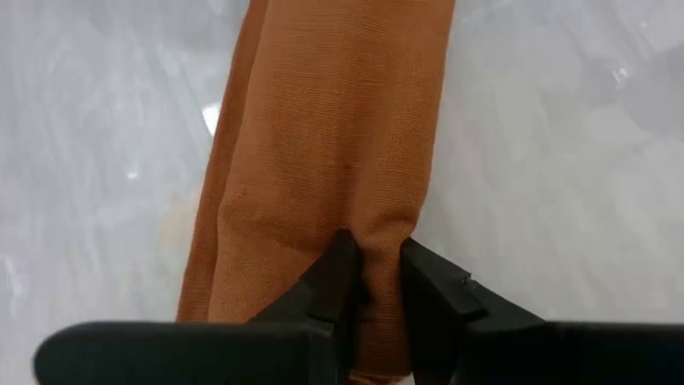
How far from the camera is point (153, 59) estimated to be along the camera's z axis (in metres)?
0.142

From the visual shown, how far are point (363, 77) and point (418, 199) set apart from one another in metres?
0.040

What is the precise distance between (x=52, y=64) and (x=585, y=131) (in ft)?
0.687

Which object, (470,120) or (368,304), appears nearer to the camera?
(368,304)

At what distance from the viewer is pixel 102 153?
0.448 ft

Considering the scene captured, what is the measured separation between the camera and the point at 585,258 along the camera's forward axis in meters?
0.113

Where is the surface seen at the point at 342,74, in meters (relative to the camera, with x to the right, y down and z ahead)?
(-0.001, -0.036, 0.103)

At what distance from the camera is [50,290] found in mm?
129

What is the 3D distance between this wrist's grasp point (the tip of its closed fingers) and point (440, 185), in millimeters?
34

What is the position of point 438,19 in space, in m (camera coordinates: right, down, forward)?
(0.030, -0.055, 0.108)

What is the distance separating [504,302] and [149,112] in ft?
0.466

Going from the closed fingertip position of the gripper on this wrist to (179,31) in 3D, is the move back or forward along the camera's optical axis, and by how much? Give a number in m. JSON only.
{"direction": "forward", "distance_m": 0.034}

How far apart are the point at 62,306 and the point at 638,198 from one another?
20.8 centimetres

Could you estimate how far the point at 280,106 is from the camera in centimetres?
10.4

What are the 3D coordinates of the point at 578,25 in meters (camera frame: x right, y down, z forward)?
(0.085, -0.062, 0.125)

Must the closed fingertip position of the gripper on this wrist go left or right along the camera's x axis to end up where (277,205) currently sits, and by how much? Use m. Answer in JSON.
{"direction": "left", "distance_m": 0.030}

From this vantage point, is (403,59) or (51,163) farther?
(51,163)

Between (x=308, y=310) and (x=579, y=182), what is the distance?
105 millimetres

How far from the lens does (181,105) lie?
0.454 ft

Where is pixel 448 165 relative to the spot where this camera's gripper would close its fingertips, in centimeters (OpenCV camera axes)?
(2.6, -3.0, 1.1)

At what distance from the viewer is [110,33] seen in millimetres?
144

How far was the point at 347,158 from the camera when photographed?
104 mm

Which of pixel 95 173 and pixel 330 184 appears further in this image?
pixel 95 173

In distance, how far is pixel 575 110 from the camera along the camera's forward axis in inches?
4.73

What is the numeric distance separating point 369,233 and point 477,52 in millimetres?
80
